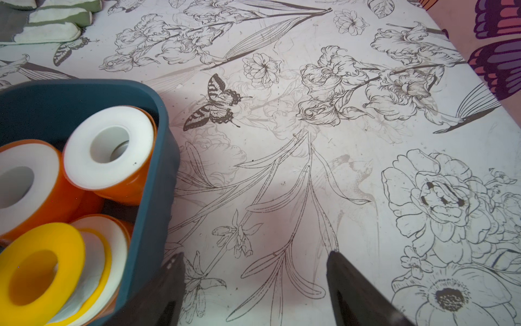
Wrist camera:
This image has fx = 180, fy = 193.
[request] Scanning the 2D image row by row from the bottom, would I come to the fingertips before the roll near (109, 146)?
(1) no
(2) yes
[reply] 2
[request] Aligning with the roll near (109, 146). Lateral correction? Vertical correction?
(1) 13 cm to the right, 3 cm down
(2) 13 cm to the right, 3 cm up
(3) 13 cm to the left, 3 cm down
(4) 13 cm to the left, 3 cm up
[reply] 4
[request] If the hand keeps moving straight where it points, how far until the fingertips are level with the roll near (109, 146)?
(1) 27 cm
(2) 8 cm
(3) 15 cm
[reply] 2
